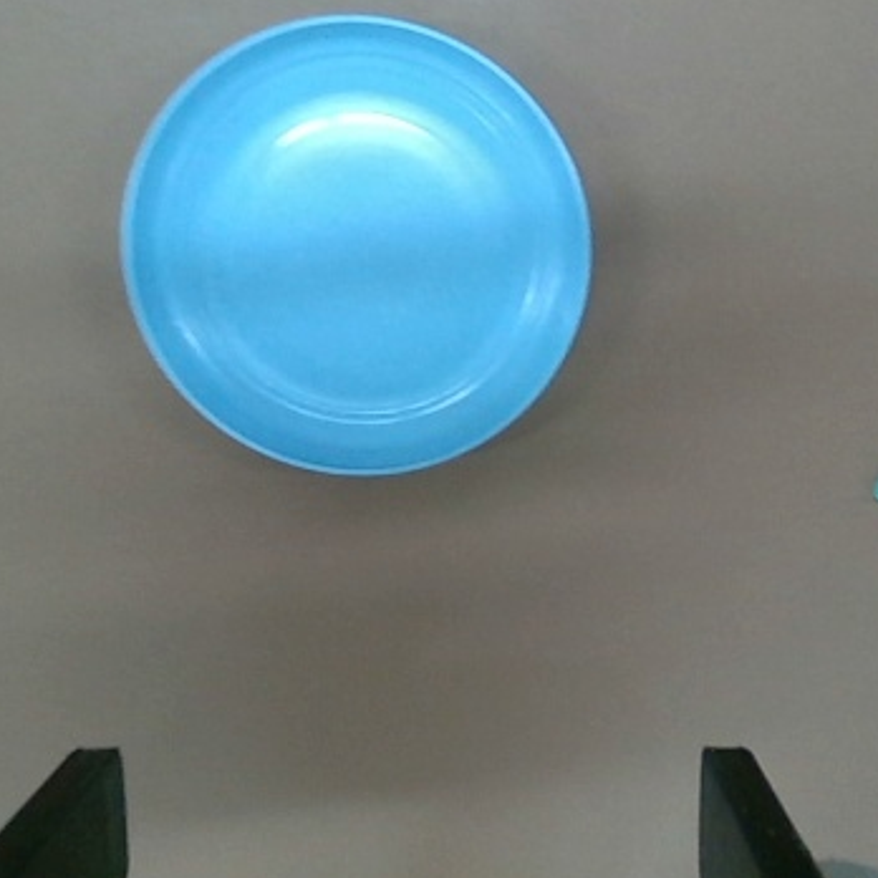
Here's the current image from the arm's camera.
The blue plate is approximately 19.6 cm in width.
